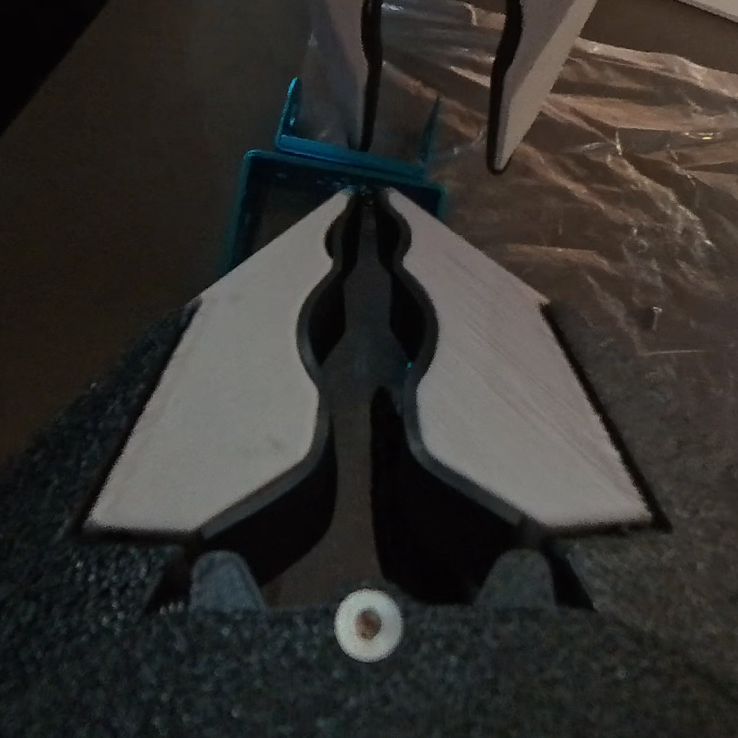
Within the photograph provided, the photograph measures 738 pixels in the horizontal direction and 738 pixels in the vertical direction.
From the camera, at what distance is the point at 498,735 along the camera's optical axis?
52mm

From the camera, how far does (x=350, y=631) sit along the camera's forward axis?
5.9cm

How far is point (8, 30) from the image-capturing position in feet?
0.564

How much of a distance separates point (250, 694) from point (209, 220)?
14.6 cm

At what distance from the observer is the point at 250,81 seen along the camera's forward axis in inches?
6.86

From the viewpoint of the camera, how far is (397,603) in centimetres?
6.1

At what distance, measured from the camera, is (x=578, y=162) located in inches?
7.15

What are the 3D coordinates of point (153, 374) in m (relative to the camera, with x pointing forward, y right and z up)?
(0.085, -0.031, 0.001)

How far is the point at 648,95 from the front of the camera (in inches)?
7.20

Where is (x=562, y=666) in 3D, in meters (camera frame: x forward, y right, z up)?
(0.055, 0.016, -0.024)

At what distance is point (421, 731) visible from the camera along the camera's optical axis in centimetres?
5.2

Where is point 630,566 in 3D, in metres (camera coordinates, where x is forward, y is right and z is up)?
(0.065, 0.027, -0.019)

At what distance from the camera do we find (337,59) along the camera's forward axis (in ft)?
0.448
